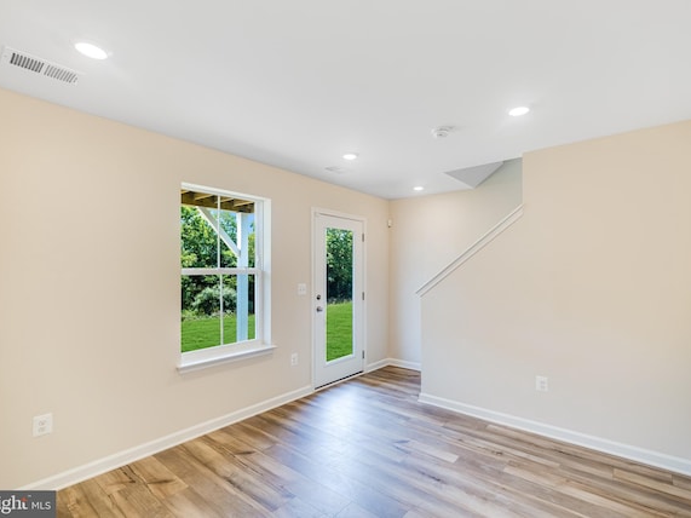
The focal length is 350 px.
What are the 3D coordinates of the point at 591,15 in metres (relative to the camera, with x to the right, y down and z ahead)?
(0.99, -0.98, 1.38)

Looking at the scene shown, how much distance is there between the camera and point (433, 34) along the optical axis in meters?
1.53

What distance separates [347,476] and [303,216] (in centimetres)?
252

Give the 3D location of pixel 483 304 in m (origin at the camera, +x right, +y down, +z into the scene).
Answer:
(1.30, 0.43, 3.25)

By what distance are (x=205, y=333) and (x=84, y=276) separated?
1.04 meters

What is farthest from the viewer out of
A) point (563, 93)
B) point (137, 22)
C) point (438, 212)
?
point (438, 212)

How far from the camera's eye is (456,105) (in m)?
2.21

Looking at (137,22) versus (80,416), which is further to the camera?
(80,416)

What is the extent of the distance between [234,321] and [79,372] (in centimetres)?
123

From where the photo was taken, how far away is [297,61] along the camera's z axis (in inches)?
69.2

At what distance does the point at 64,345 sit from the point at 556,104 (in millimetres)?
3455

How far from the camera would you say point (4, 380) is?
2.11 meters

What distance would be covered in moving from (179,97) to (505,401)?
3.44 meters

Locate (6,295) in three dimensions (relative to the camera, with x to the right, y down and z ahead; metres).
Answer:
(-1.95, 0.21, 2.12)

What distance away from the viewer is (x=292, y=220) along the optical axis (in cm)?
379

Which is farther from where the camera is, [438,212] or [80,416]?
[438,212]

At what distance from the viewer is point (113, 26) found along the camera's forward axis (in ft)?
4.99

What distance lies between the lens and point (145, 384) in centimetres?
267

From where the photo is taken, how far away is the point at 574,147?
9.07 feet

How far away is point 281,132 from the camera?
105 inches

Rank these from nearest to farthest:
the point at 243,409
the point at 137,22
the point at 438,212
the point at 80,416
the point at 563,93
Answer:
the point at 137,22 < the point at 563,93 < the point at 80,416 < the point at 243,409 < the point at 438,212

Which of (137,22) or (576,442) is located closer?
(137,22)

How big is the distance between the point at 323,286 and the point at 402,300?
4.60 feet
